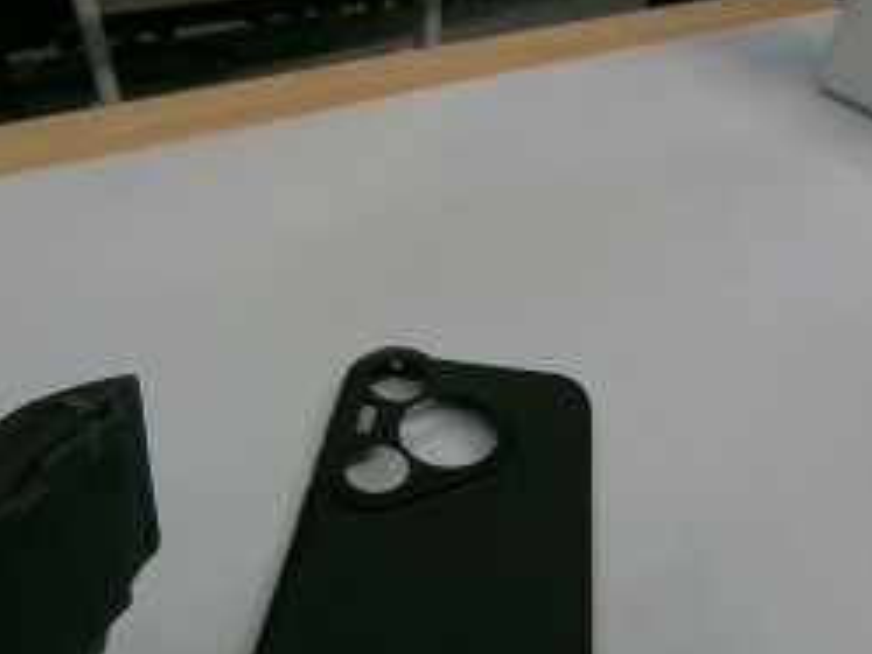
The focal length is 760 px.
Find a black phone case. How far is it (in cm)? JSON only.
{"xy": [450, 592], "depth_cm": 18.5}
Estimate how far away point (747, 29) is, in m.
0.52
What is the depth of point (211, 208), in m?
0.32
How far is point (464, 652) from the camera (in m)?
0.17
